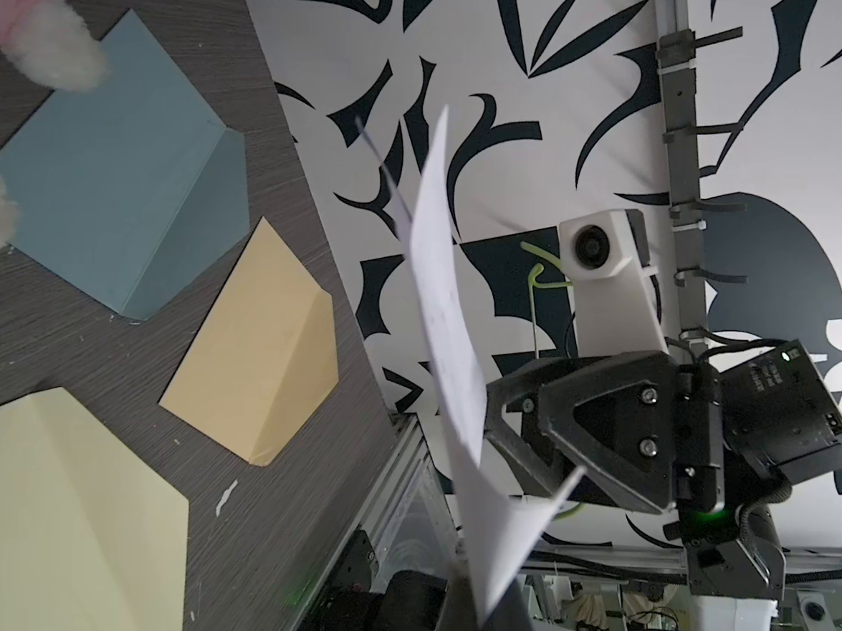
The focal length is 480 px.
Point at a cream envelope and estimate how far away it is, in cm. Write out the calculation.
Pixel: (255, 378)
Edges: (219, 443), (312, 277)
Size in the image = sqrt((312 - 219)^2 + (443 - 277)^2) = 190 px
Actual size: about 21.4 cm
Depth = focal length * actual size / size in the image = 480 * 21.4 / 190 = 54.1 cm
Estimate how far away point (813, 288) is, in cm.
56.4
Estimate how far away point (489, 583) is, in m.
0.074
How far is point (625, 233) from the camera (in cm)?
24.1
